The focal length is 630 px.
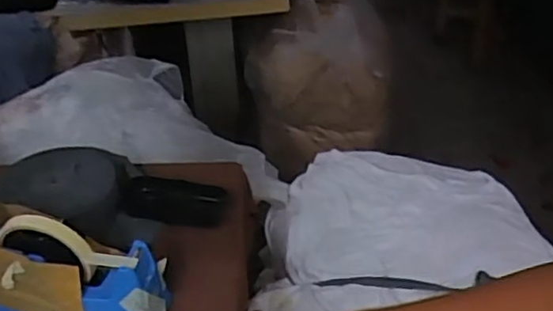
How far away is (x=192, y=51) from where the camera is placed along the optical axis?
1566mm

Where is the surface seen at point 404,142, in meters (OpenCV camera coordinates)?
(0.457, -0.048, 2.235)

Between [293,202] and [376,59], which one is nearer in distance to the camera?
[293,202]

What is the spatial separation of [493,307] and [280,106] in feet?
3.44

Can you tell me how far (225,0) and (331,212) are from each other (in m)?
0.72

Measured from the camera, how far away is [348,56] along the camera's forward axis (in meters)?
1.33

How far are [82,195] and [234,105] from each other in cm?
105.7

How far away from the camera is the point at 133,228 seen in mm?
655

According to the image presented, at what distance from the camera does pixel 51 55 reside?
73.64 inches

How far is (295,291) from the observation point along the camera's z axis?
0.75 metres

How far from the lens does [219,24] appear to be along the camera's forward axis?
146.9 centimetres

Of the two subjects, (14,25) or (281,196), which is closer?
(281,196)

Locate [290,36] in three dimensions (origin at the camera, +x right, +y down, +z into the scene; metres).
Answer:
(0.031, -0.255, 1.353)

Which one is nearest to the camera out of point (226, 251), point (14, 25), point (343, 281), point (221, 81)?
point (226, 251)

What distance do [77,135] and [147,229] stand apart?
0.904ft

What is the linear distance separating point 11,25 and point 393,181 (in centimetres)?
138.3

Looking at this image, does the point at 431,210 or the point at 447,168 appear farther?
the point at 447,168

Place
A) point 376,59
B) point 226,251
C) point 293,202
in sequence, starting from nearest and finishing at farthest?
point 226,251 < point 293,202 < point 376,59

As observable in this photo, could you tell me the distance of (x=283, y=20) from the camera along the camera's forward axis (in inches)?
55.72

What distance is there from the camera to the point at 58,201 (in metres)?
0.64

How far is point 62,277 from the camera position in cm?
53.9

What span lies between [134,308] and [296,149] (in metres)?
0.95

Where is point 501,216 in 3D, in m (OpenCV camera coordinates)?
(0.321, 0.087, 0.890)
